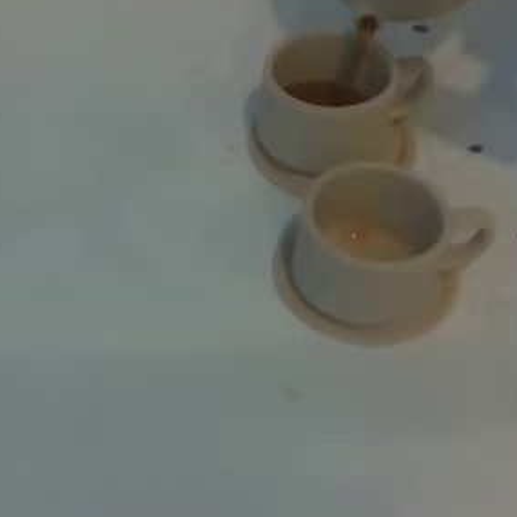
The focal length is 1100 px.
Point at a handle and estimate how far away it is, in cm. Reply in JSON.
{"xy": [416, 69], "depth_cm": 44.1}
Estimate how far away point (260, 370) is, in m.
0.40
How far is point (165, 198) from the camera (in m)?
0.44
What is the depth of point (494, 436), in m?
0.38
